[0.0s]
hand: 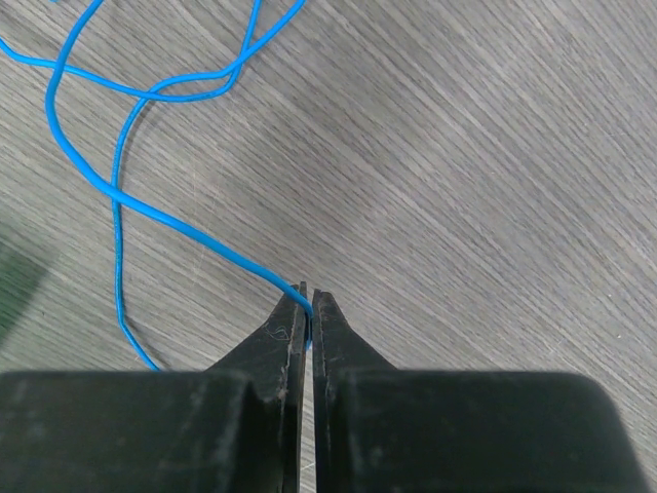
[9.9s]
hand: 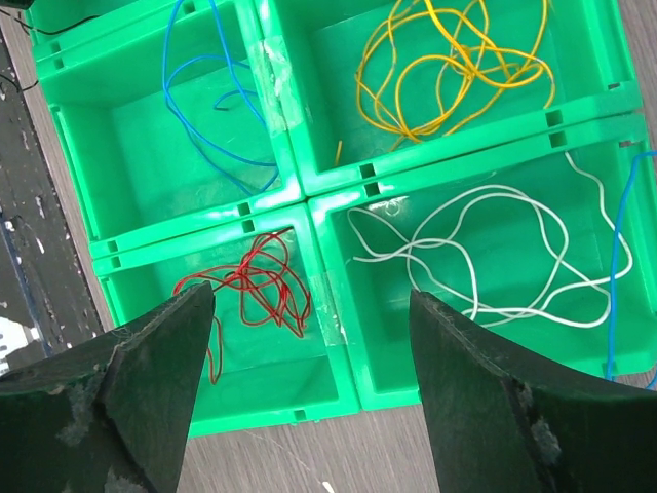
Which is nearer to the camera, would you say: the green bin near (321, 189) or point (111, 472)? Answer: point (111, 472)
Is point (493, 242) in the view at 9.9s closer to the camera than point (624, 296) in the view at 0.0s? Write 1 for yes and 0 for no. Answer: 0
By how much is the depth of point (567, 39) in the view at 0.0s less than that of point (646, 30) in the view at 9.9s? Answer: 93 mm
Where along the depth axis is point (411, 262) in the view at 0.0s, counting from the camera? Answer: 181 mm
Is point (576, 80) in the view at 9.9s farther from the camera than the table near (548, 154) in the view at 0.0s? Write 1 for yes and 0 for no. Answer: 1
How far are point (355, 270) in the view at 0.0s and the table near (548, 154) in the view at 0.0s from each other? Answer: 91 mm
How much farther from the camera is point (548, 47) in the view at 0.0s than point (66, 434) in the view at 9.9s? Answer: 106 mm
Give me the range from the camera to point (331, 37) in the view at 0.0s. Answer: 151 mm
